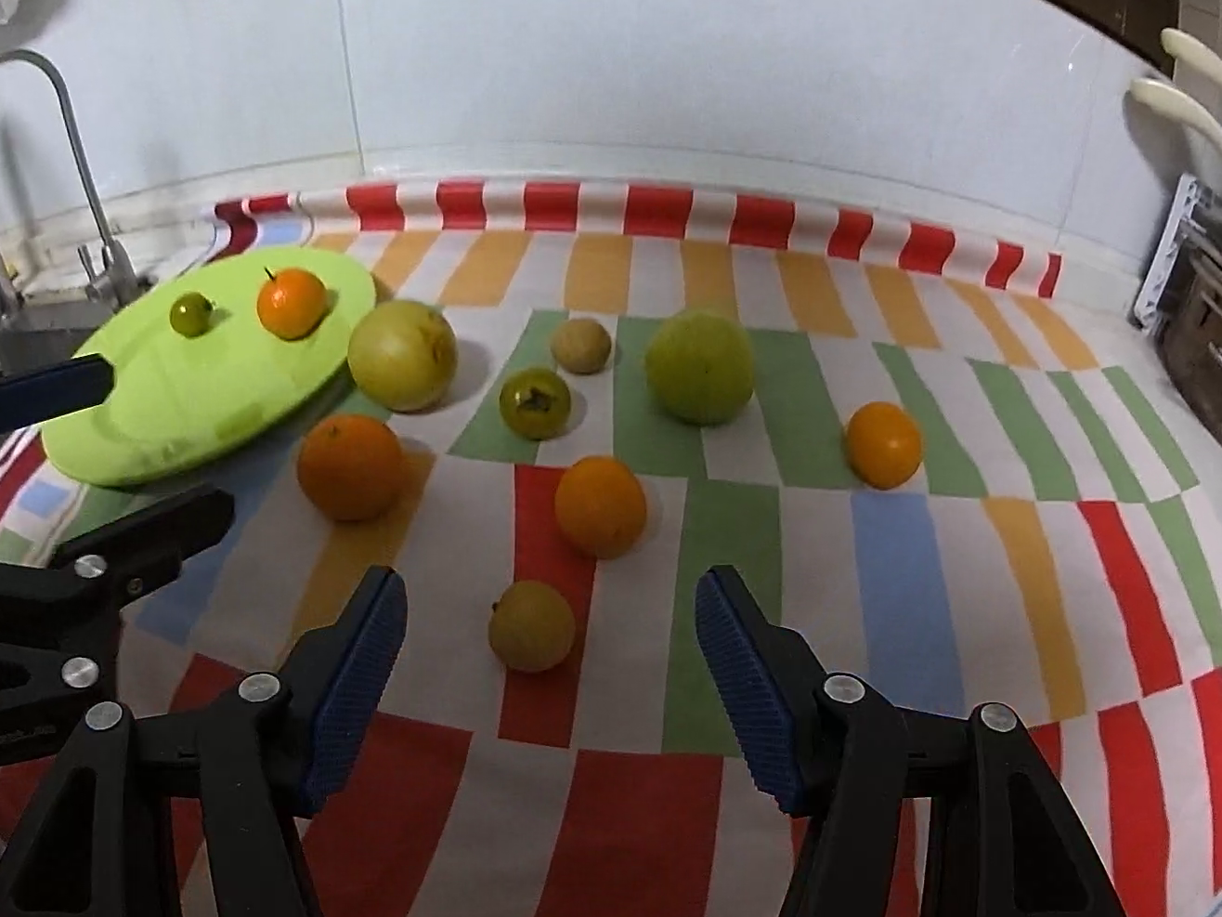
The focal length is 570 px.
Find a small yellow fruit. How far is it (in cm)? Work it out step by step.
Pixel: (530, 625)
Edges: (489, 619), (577, 635)
Size in pixels = √((577 - 489)² + (635 - 619)²) = 89 px
Physical size ≈ 2.6 cm
Depth = focal length × physical size / size in pixels = 570 × 2.6 / 89 = 16.7 cm
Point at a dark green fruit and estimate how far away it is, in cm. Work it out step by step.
Pixel: (533, 403)
Edges: (524, 369), (548, 440)
Size in pixels = √((548 - 524)² + (440 - 369)²) = 75 px
Physical size ≈ 3.1 cm
Depth = focal length × physical size / size in pixels = 570 × 3.1 / 75 = 23.6 cm
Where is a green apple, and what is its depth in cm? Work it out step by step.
Pixel: (697, 366)
Edges: (699, 309), (699, 425)
Size in pixels = 425 - 309 = 116 px
Physical size ≈ 4.9 cm
Depth = focal length × physical size / size in pixels = 570 × 4.9 / 116 = 24.1 cm
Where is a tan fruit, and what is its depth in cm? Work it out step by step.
Pixel: (579, 346)
Edges: (550, 347), (612, 347)
Size in pixels = 612 - 550 = 62 px
Physical size ≈ 3.0 cm
Depth = focal length × physical size / size in pixels = 570 × 3.0 / 62 = 27.6 cm
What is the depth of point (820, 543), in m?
0.196
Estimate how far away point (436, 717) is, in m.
0.155
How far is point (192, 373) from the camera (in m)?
0.286
